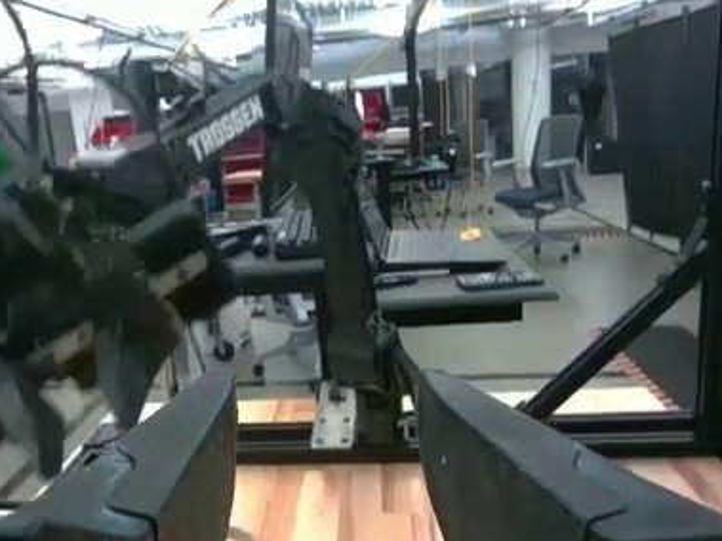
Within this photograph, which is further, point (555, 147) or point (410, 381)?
point (555, 147)

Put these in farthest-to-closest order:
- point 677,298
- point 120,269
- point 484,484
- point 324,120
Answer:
point 677,298 > point 324,120 > point 120,269 > point 484,484

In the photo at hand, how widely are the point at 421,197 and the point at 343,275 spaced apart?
3.519 metres

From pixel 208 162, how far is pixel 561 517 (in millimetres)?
438

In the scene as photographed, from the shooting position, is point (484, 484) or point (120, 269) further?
point (120, 269)

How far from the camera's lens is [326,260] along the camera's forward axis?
2.142 ft

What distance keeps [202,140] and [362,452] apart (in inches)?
17.09

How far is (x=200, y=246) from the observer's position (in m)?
0.311

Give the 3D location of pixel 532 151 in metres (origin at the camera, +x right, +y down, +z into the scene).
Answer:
(1.201, -0.850, 4.649)

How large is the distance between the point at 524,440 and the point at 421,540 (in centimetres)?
57.0

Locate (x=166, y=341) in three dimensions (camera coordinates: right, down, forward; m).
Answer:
(-0.099, 0.036, 0.304)

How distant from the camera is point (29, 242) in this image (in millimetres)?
278

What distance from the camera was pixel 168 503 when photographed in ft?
0.193

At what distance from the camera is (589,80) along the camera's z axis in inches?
181.34

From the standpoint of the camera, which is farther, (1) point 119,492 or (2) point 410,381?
(2) point 410,381

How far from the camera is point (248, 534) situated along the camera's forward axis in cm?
60.6

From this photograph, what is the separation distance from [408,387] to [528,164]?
13.711 feet

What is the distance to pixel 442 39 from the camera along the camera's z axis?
14.529ft

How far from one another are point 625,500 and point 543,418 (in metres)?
0.714

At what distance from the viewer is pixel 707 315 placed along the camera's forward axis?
2.255 feet

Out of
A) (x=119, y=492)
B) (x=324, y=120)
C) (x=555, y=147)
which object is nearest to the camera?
(x=119, y=492)

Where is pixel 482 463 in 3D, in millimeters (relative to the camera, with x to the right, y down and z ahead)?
(15, 25, 81)

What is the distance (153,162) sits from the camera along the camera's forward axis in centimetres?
41.1
